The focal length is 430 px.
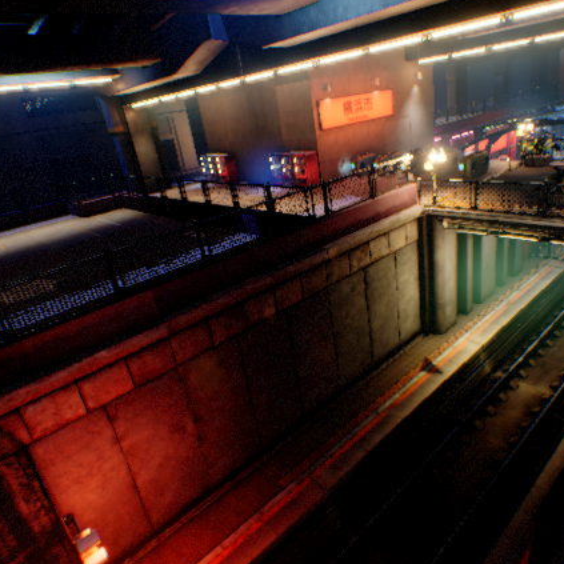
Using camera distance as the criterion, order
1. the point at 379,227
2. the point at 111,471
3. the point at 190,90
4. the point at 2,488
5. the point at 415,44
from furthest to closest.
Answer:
1. the point at 415,44
2. the point at 190,90
3. the point at 379,227
4. the point at 111,471
5. the point at 2,488

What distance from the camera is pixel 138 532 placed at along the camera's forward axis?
1234 centimetres

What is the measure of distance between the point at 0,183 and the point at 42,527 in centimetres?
3576

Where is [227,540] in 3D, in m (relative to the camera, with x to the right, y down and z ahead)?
(-1.51, 7.32, 12.22)

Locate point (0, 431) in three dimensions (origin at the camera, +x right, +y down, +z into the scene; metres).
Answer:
(-6.01, 3.21, 9.56)

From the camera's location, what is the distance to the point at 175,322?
11.5 m

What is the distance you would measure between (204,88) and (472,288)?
57.9 ft

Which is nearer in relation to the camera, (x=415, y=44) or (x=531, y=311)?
(x=531, y=311)

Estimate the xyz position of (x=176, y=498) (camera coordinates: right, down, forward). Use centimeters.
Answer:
(-309, 643, 1294)

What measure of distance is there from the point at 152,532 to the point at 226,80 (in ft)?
61.1

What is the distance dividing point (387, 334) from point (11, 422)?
13.7 meters

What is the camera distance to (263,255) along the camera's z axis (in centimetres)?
1340

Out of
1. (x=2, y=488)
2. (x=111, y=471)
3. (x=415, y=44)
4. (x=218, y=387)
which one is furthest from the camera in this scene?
(x=415, y=44)

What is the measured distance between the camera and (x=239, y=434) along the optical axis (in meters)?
14.0

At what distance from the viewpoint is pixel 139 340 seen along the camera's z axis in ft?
36.0

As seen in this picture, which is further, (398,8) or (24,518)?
(398,8)

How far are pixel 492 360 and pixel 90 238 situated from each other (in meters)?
20.5

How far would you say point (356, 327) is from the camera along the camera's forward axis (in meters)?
16.9

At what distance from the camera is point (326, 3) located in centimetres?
1298

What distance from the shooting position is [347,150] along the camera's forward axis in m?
26.0

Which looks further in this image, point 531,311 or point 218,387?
point 531,311

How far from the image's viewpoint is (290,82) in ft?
79.7

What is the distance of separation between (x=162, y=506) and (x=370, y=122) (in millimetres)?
23735
